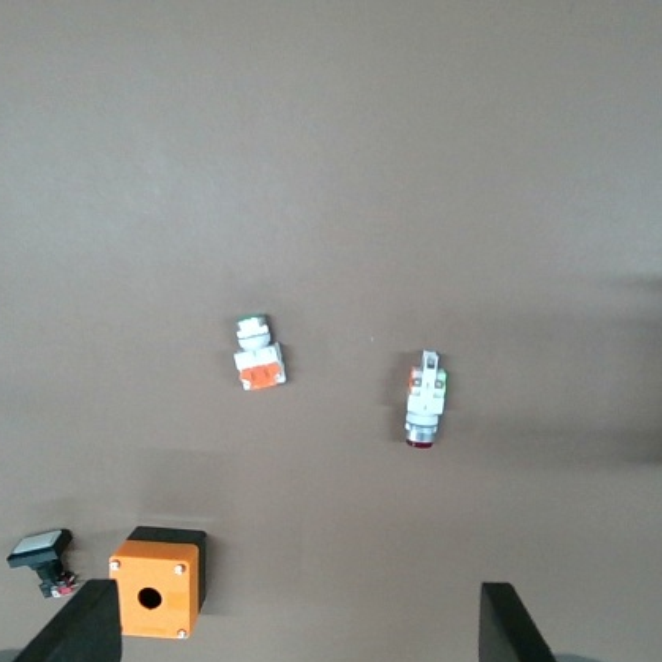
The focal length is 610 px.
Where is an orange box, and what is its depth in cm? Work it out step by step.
Position in the image: (160, 567)
Edge pixels: (155, 635), (158, 528)
Apparent span = sqrt((158 - 155)^2 + (635 - 528)^2) = 107 px
Physical span ≈ 9.6 cm
Distance = focal length * physical span / apparent span = 610 * 9.6 / 107 = 54.7 cm
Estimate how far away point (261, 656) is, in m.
0.62
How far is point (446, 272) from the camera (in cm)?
53.7
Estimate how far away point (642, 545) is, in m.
0.58
